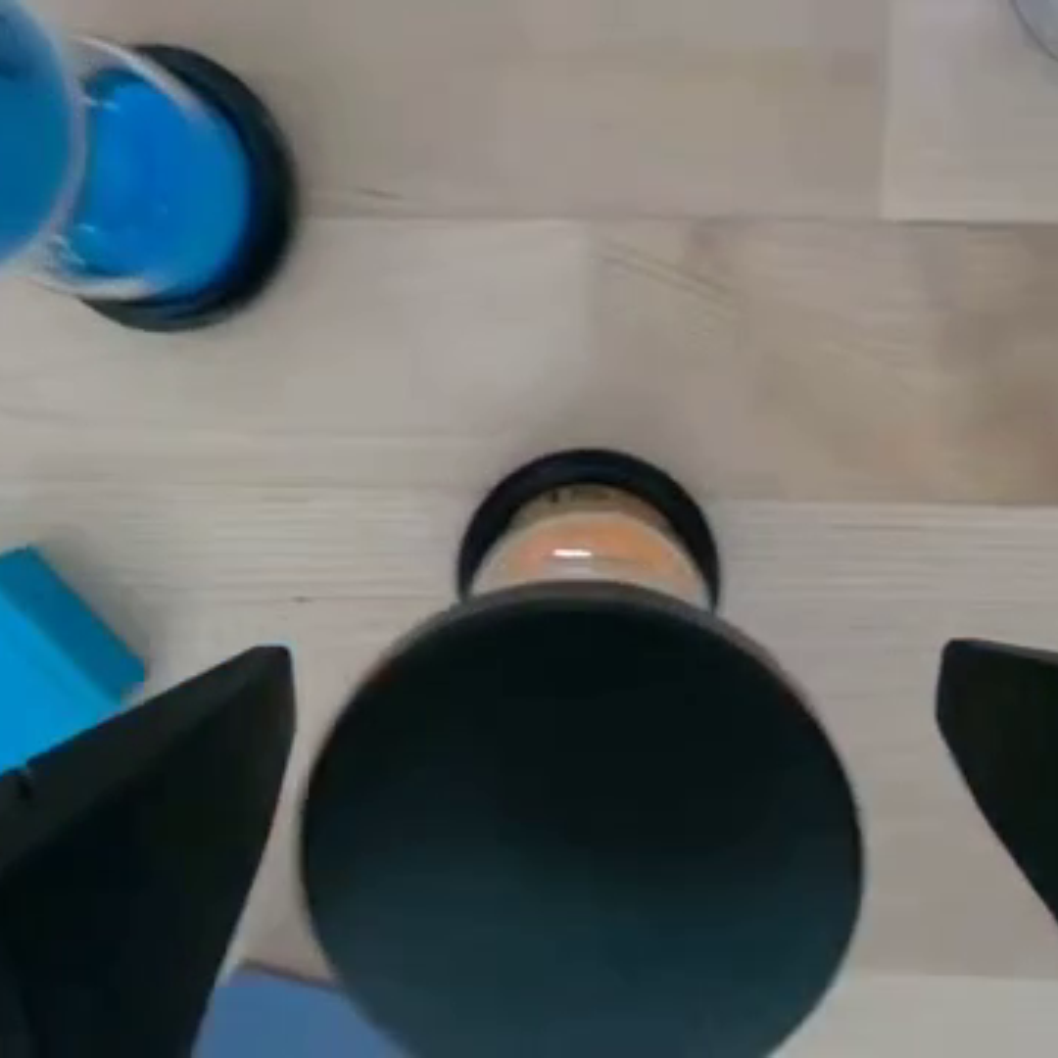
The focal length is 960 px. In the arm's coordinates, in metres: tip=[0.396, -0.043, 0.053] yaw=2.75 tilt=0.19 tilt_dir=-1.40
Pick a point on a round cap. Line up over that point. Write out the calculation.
Round cap: pixel (586, 850)
Going straight down, the gripper lands at: (632, 687)
Gap right in the picture ≈ -0.004 m
Gap up in the picture ≈ -0.001 m
Picture right, in the arm's axes = (cos(yaw), sin(yaw)) = (cos(2.75), sin(2.75)) = (-0.924, 0.382)
Picture up, in the arm's axes = (-sin(yaw), cos(yaw)) = (-0.382, -0.924)
Move = gap right × picture right + gap up × picture up = -0.004 × (-0.924, 0.382) + (-0.001) × (-0.382, -0.924) = (0.004, -0.001) m
Goal = tip + move = (0.396, -0.043) + (0.004, -0.001) = (0.400, -0.044) m
Distance to move = √(0.004² + (-0.001)²) = 0.004 m
Lined up already (within 0.02 m)? 0.004 < 0.02, so yes
